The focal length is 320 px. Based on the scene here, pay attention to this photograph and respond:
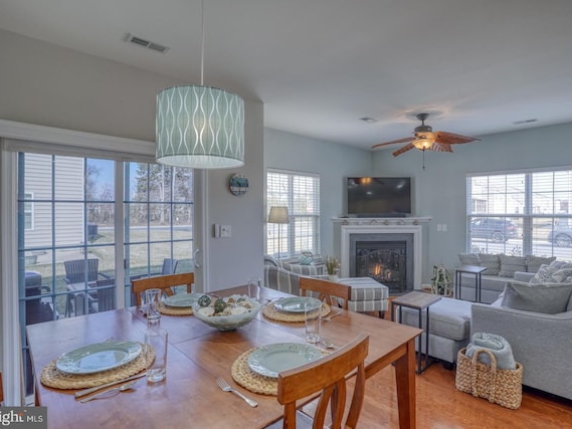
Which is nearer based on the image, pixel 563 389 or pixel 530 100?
pixel 563 389

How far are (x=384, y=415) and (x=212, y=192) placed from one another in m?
2.41

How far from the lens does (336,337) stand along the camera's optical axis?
58.8 inches

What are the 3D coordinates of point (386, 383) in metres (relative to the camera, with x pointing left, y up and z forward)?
(-0.84, -1.41, 2.62)

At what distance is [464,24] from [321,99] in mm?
1672

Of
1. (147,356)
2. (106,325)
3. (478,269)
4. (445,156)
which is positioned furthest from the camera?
(445,156)

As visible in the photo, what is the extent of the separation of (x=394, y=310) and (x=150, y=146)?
8.90 ft

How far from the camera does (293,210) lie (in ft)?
17.1

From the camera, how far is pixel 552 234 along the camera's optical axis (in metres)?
4.58

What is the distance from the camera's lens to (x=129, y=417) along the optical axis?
0.95m

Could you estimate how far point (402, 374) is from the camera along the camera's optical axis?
1620 mm

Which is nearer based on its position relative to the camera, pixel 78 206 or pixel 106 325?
pixel 106 325

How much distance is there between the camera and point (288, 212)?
482 centimetres

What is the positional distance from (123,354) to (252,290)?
859mm

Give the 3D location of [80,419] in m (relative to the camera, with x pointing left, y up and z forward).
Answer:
(0.59, -0.59, 0.94)

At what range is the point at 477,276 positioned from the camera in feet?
14.4

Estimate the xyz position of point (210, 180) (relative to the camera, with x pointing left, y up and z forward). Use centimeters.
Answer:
(75, 34, 323)

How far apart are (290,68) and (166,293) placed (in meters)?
2.07

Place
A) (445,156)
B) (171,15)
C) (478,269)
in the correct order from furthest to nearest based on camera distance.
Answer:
(445,156) > (478,269) > (171,15)

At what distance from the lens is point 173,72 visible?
286cm

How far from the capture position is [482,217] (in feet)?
17.2

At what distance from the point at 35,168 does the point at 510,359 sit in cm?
370

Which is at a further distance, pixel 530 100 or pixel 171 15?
pixel 530 100
